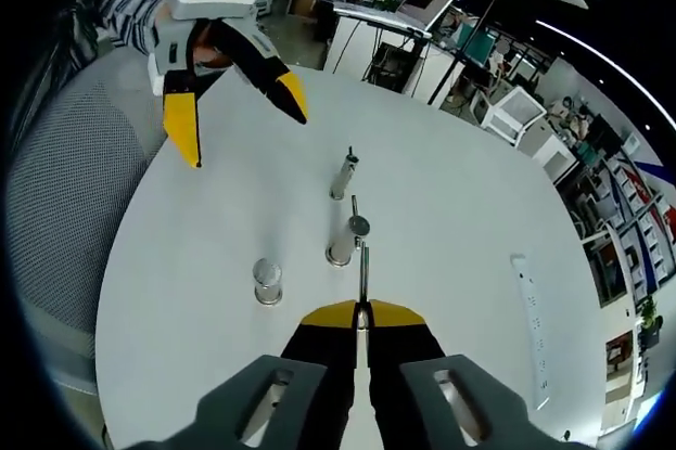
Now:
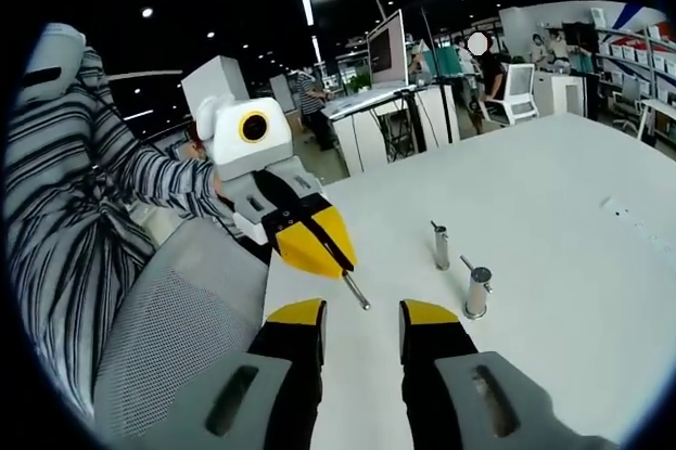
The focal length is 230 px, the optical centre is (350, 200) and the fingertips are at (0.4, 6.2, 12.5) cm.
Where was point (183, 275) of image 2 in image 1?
[110, 93]
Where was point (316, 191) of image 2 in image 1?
[274, 55]
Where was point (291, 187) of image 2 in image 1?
[253, 45]
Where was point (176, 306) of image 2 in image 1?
[89, 123]
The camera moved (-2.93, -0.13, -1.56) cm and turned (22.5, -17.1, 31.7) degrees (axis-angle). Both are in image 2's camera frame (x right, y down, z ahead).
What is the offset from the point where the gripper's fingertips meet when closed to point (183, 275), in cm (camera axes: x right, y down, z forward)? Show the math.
In image 1: (110, 93)
Lens distortion: too large to triangulate
Depth by eye ≈ 24.6 cm
Right of the camera ≈ -23.4 cm
Down from the camera ≈ 10.6 cm
Offset = (right, down, depth) − fingertips = (-23.4, 10.6, 24.6) − (0.4, 6.2, 12.5) = (-23.8, 4.4, 12.1) cm
Between the fingers? no
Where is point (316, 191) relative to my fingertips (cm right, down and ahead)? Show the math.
In image 1: (274, 55)
Lens distortion: too large to triangulate
Depth by eye ≈ 18.4 cm
Right of the camera = (x − centre x) × depth / focal length = (316 − 350) × 18.4 / 230 = -2.7 cm
Down from the camera = (y − centre y) × depth / focal length = (191 − 200) × 18.4 / 230 = -0.7 cm
Offset = (right, down, depth) − fingertips = (-2.7, -0.7, 18.4) − (0.4, 6.2, 12.5) = (-3.1, -6.9, 5.9) cm
Between the fingers? no
